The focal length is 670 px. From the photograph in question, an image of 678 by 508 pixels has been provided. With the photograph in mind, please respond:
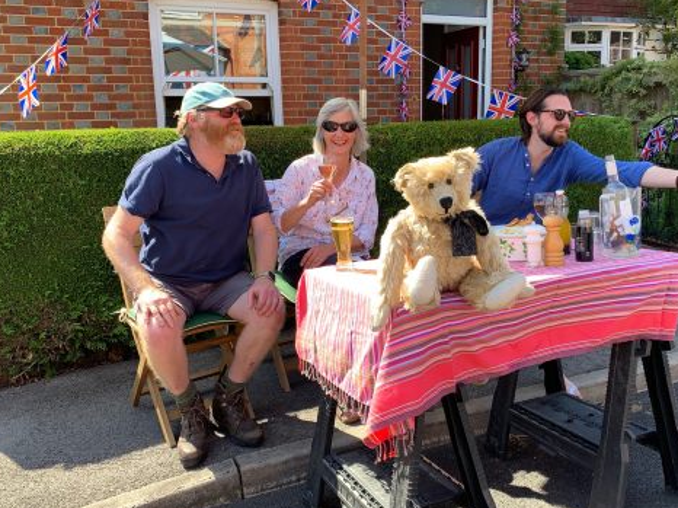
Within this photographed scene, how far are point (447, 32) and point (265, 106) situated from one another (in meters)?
3.64

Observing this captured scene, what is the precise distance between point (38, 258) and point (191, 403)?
1.56 m

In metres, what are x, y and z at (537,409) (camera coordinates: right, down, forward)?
(0.98, 0.76, 3.22)

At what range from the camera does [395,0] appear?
789 centimetres

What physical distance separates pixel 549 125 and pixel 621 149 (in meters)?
3.04

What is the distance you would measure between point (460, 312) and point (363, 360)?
0.38 metres

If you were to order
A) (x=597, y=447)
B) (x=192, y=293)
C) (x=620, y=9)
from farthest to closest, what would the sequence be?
(x=620, y=9) > (x=192, y=293) > (x=597, y=447)

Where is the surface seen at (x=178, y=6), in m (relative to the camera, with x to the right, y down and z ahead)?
(-1.64, -2.53, 7.03)

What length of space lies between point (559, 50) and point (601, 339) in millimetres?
7379

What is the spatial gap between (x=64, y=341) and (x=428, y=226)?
2920mm

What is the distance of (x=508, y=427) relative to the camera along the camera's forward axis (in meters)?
3.31

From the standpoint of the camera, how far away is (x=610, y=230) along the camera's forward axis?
2.79m

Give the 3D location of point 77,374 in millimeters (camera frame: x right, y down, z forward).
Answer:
(-1637, 760, 4288)

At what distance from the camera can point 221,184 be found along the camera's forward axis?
11.3 feet

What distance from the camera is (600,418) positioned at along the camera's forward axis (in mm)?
3123

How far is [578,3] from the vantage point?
13.0 meters

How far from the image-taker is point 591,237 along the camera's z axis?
2689 millimetres

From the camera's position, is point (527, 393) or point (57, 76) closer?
point (527, 393)

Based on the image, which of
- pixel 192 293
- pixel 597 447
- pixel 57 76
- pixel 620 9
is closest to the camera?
pixel 597 447

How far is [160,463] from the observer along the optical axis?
3.21 m

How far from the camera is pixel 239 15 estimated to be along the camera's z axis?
7.28m

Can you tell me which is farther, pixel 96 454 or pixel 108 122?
pixel 108 122
